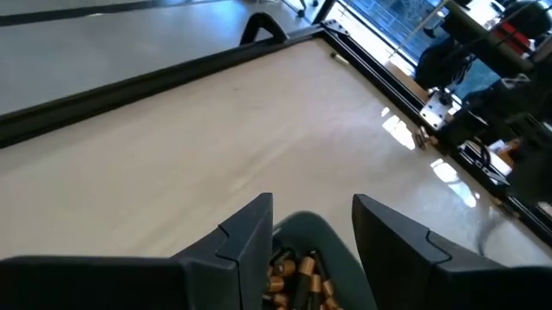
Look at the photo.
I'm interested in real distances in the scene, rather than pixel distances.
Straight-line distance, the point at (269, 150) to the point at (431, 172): 12.7 in.
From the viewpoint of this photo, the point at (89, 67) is 52.1 in away.
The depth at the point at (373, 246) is 3.1 in.
